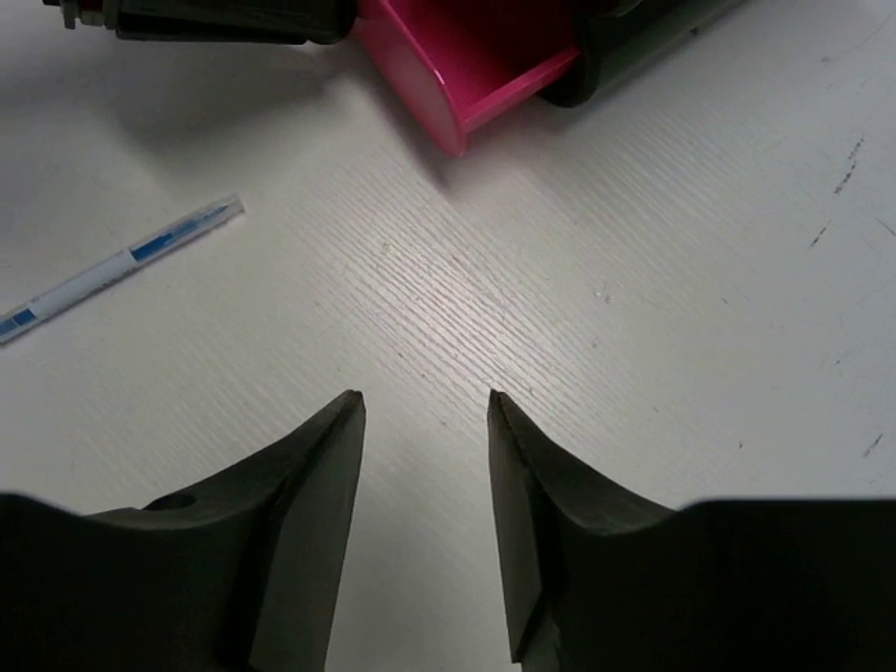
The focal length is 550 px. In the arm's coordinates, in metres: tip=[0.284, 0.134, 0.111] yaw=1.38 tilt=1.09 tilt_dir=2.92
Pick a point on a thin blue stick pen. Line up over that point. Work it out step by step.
Thin blue stick pen: pixel (91, 280)
Spot straight below the gripper: (419, 425)
Offset right in the image ≈ -0.148 m
Offset up in the image ≈ 0.061 m
Image right, in the arm's axes = (cos(yaw), sin(yaw)) = (cos(1.38), sin(1.38)) = (0.190, 0.982)
Image up, in the arm's axes = (-sin(yaw), cos(yaw)) = (-0.982, 0.190)
Move = offset right × image right + offset up × image up = -0.148 × (0.190, 0.982) + 0.061 × (-0.982, 0.190) = (-0.088, -0.134) m
Goal = tip + move = (0.284, 0.134) + (-0.088, -0.134) = (0.196, 0.000) m
Distance to move = √((-0.088)² + (-0.134)²) = 0.160 m
Lined up before moving (within 0.02 m)? 0.160 ≥ 0.02, so no
